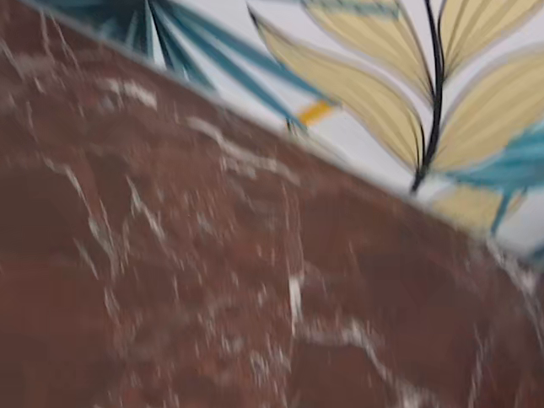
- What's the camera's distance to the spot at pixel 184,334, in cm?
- Approximately 40.6 cm
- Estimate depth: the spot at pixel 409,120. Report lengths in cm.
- Approximately 58.9 cm
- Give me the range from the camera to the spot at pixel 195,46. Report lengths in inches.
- Approximately 21.0 in
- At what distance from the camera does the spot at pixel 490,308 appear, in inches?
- Approximately 23.7 in
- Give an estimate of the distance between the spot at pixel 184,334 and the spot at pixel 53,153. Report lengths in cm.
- Approximately 16.3 cm
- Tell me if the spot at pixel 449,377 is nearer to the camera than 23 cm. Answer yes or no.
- No
